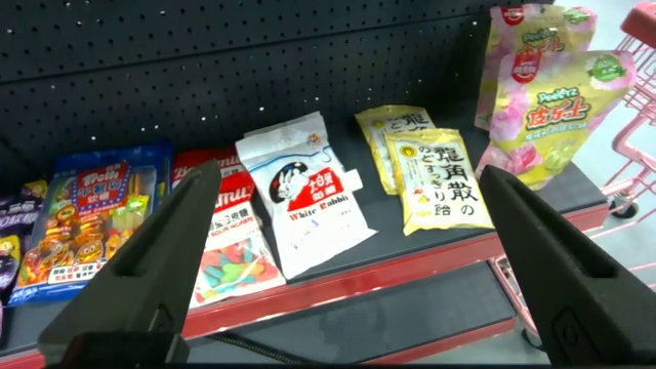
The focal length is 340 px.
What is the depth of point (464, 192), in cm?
50.0
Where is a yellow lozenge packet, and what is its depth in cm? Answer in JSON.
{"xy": [443, 201], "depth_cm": 48.7}
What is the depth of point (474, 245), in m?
0.486
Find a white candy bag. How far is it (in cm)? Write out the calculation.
Position in the image: (288, 158)
Opposite edges: (271, 130), (331, 256)
Apparent size = √((331 - 271)² + (256 - 130)²) = 140 px
Real size ≈ 20.8 cm
Depth = focal length × real size / apparent size = 340 × 20.8 / 140 = 50.5 cm
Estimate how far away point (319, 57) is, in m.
0.524
